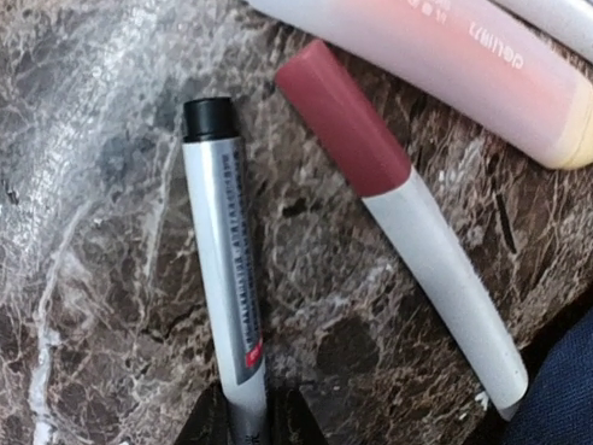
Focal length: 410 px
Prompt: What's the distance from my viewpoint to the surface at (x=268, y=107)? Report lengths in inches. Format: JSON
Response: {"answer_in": 3.1}

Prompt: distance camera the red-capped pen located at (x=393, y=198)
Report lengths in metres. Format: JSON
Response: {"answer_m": 0.078}

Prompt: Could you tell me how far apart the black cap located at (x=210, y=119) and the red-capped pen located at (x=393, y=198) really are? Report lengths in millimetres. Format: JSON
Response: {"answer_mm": 37}

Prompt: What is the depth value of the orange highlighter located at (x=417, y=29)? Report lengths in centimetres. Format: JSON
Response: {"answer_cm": 6.5}

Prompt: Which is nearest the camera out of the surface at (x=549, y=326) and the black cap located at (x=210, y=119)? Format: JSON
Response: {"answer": "black cap located at (x=210, y=119)"}

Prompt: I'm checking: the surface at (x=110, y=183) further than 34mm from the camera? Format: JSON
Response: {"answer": true}

